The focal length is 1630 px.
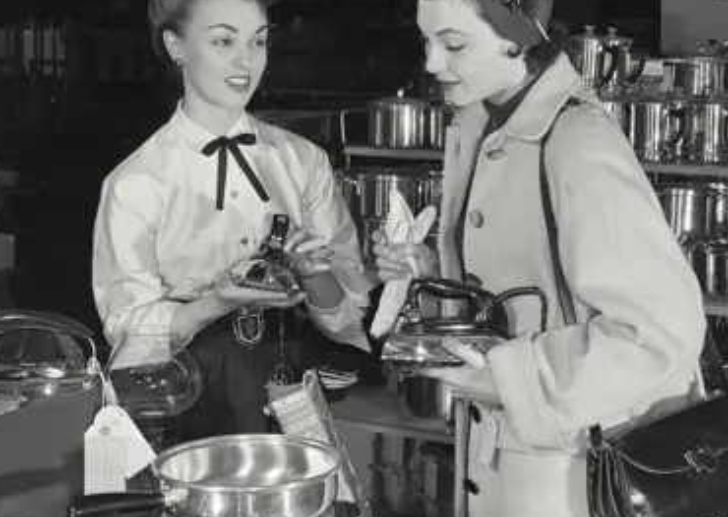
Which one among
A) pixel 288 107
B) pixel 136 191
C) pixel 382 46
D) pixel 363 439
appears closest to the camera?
pixel 136 191

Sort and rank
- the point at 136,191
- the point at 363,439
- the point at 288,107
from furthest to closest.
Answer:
the point at 288,107 > the point at 363,439 > the point at 136,191

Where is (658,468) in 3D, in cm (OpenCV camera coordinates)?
(46, 33, 253)

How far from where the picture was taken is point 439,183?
4.69 metres

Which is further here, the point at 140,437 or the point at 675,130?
the point at 675,130

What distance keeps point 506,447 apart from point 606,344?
36cm

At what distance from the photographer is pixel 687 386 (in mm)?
2685

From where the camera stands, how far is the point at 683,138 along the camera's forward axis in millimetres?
4983

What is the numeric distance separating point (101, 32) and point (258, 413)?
23897 millimetres

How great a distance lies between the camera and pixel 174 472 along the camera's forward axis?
2.20m

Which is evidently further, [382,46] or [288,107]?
[382,46]

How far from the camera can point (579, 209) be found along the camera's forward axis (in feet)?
8.02

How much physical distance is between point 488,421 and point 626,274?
444 mm

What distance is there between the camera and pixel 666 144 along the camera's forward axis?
501 cm

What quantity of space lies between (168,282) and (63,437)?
1009 mm

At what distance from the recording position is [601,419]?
250 cm

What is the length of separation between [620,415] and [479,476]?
31cm

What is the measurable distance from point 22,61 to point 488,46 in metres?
22.1

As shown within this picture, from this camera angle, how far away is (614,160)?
8.13 feet

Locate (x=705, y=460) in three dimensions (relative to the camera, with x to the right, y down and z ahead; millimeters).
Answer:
(543, 322, 2571)

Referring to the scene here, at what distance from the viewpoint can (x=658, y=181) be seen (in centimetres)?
513

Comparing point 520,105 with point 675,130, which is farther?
point 675,130

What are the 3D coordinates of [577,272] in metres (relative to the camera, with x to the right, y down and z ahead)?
(0.32, 0.02, 2.43)
